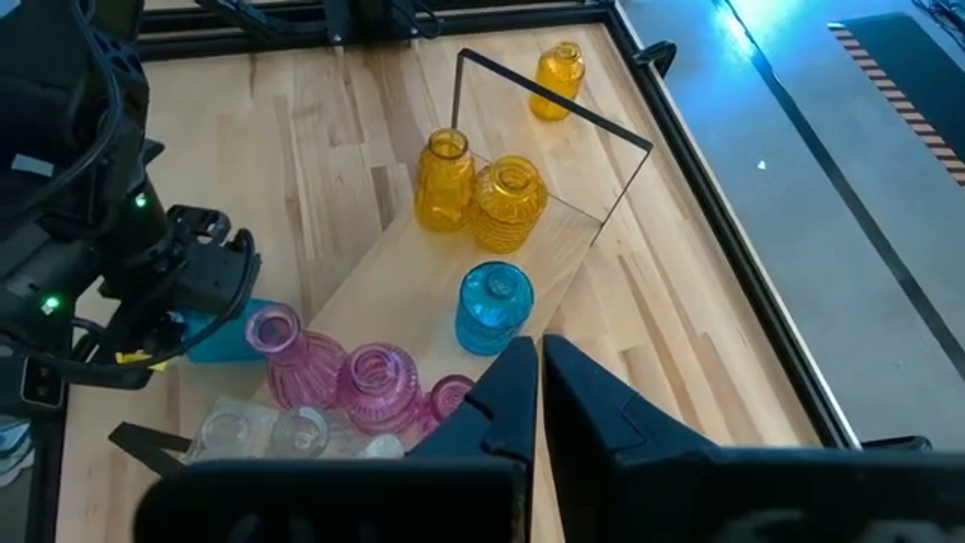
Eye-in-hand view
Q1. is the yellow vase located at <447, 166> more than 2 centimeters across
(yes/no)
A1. yes

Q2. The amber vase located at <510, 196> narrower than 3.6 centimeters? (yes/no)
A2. no

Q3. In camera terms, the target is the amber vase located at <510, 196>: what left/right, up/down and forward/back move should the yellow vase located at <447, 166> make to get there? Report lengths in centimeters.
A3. right 5.8 centimeters, down 2.8 centimeters, back 0.3 centimeters

